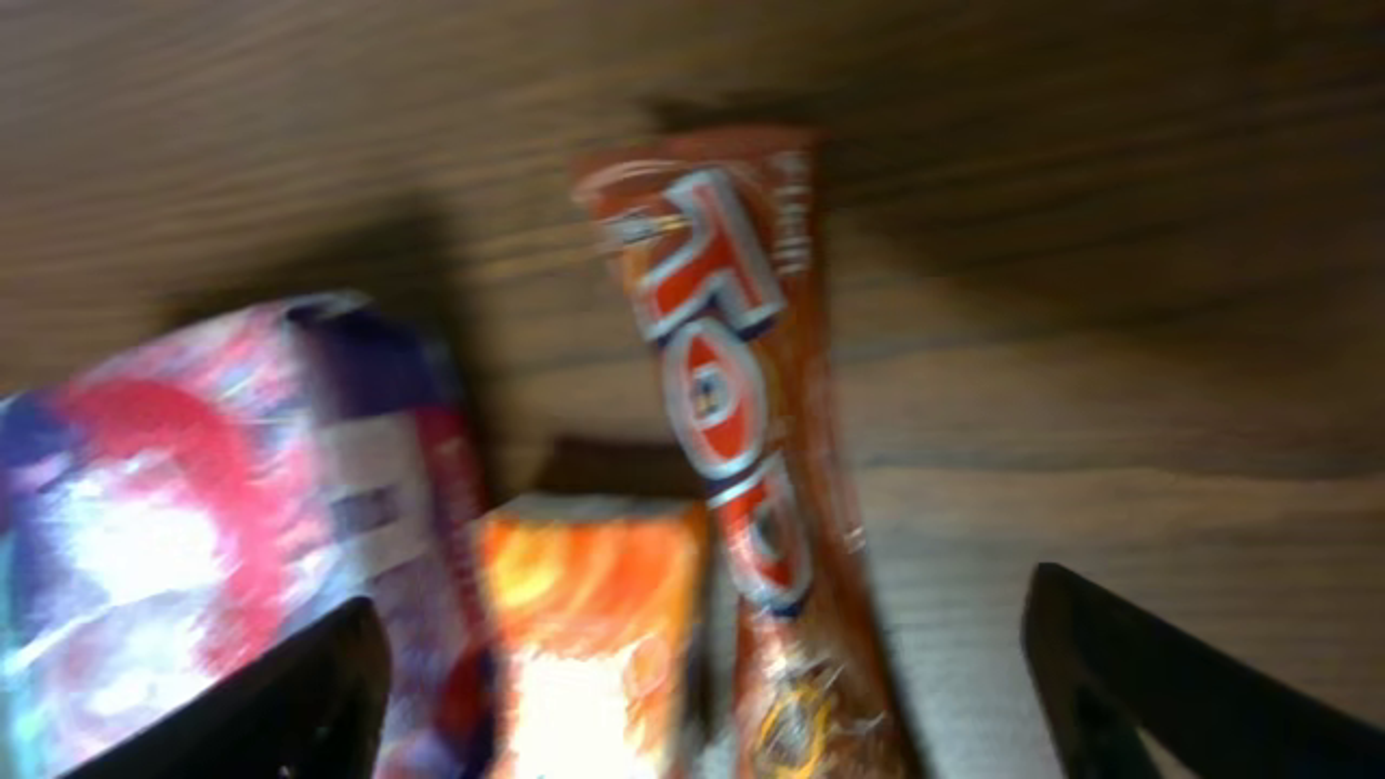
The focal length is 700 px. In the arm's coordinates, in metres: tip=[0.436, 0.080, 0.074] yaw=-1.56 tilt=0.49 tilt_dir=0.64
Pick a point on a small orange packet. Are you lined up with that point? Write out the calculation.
Small orange packet: at (594, 559)
Spot straight below the gripper: (763, 548)
Offset right in the picture ≈ -0.037 m
Offset up in the picture ≈ -0.006 m
Picture right, in the arm's axes = (cos(yaw), sin(yaw)) = (cos(-1.56), sin(-1.56)) = (0.011, -1.000)
Picture up, in the arm's axes = (-sin(yaw), cos(yaw)) = (1.000, 0.011)
Move = offset right * picture right + offset up * picture up = -0.037 * (0.011, -1.000) + (-0.006) * (1.000, 0.011) = (-0.006, 0.037) m
New position = tip + move = (0.436, 0.080) + (-0.006, 0.037) = (0.430, 0.117) m
Length of the move = sqrt((-0.006)^2 + 0.037^2) = 0.037 m
Lined up (within 0.02 m)? 0.037 >= 0.02, so no
